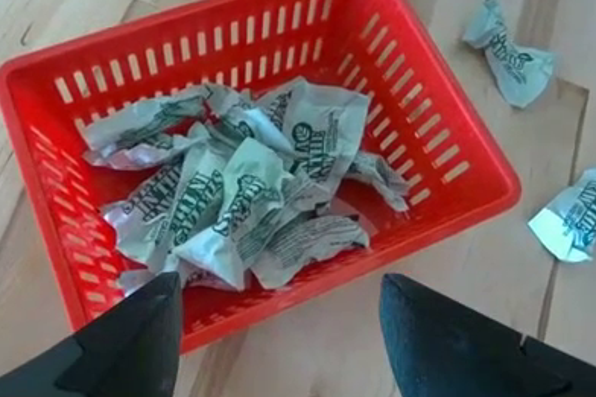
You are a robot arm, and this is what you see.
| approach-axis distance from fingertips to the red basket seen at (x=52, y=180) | 6cm. |
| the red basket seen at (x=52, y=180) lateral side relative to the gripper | Left. |
